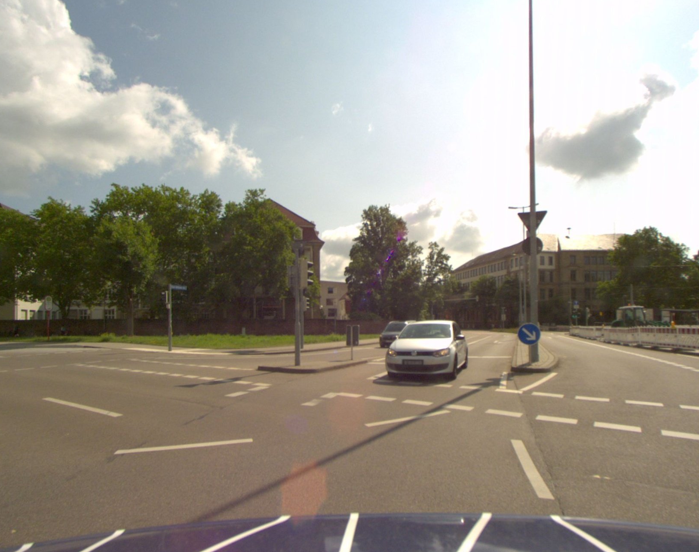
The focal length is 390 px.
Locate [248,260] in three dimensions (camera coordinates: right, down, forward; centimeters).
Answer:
(-1261, -179, 4951)

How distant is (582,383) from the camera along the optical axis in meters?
8.80

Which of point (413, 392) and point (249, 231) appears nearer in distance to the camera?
point (413, 392)

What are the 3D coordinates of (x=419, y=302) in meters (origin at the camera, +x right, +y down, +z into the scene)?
(11.34, 4.42, 62.64)

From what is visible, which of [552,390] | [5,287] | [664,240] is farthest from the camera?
[664,240]

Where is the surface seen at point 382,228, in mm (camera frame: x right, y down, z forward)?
(5706, -7801, 67904)

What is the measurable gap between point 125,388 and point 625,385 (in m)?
11.8

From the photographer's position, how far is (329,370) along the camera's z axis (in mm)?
11182

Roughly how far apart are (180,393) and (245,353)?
1244 cm

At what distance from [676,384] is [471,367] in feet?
16.6

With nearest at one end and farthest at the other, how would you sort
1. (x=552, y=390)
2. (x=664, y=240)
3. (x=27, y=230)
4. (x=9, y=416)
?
(x=9, y=416), (x=552, y=390), (x=27, y=230), (x=664, y=240)

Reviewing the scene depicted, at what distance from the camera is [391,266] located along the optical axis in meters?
68.0

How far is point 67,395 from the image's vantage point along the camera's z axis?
863 centimetres

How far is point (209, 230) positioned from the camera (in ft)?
162

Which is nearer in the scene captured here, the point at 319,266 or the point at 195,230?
the point at 195,230

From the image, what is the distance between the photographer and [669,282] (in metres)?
76.4

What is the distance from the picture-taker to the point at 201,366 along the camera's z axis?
14.0 meters

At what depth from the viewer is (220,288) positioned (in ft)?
156

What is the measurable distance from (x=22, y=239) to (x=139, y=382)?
154ft

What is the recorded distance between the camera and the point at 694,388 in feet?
26.9

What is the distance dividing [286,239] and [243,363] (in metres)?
41.2

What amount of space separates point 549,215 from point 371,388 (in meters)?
7.68

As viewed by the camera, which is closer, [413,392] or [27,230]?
[413,392]
